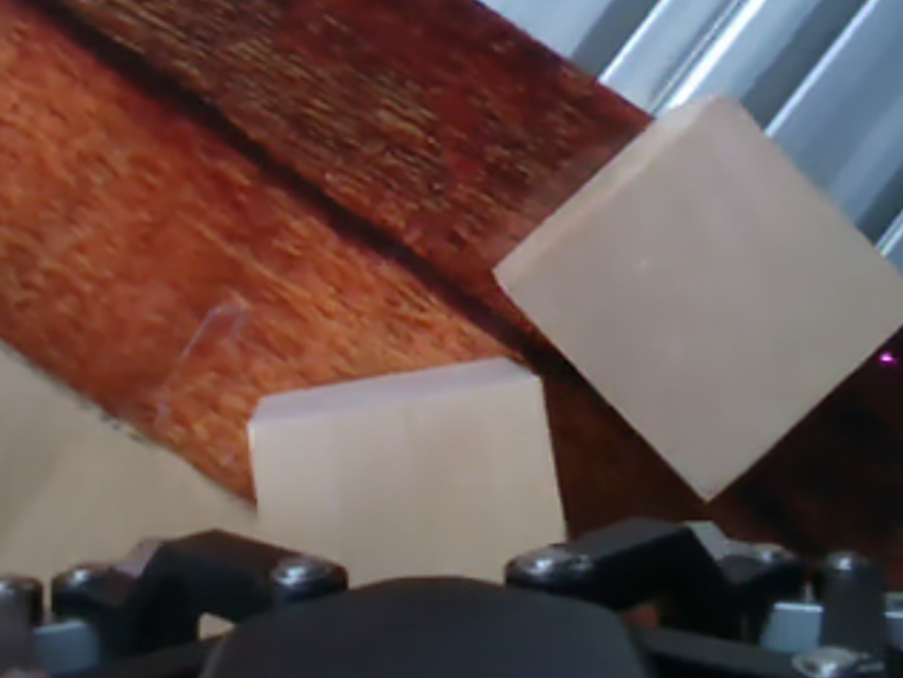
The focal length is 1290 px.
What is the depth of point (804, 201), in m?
0.254
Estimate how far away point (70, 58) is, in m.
0.312
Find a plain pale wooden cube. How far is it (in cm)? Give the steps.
Position in the image: (710, 290)
Endpoints: (599, 391), (815, 187)
Span in pixels = sqrt((815 - 599)**2 + (391 - 187)**2) = 297 px
Physical span ~ 5.8 cm
Distance = focal length * physical span / span in pixels = 1290 * 5.8 / 297 = 25.2 cm
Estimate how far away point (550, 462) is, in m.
0.254
